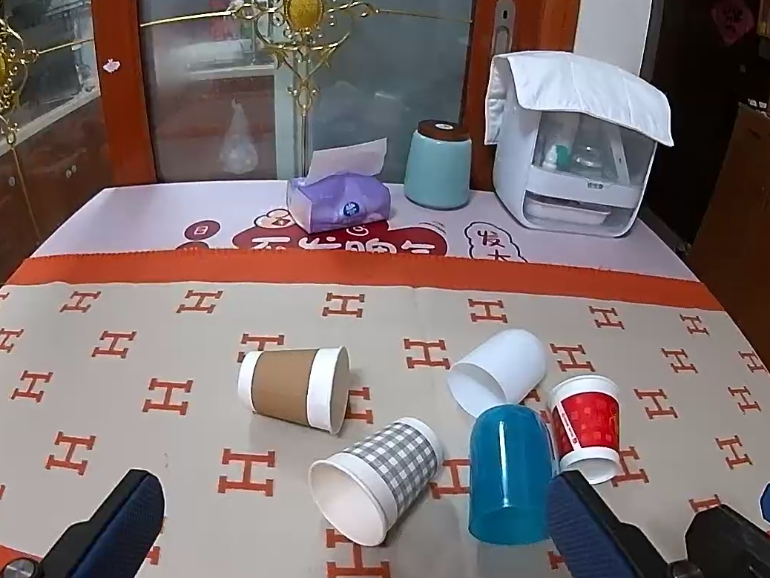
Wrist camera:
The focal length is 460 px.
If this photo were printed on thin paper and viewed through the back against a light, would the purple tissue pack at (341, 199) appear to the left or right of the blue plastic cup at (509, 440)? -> Right
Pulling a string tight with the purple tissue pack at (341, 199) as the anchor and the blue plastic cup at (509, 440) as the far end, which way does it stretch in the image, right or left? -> Right
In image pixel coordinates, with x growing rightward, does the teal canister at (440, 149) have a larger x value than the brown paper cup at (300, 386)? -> Yes
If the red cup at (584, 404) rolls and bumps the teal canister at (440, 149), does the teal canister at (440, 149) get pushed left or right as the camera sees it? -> Left
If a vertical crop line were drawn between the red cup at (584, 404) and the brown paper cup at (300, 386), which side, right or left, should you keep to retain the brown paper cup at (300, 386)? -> Left
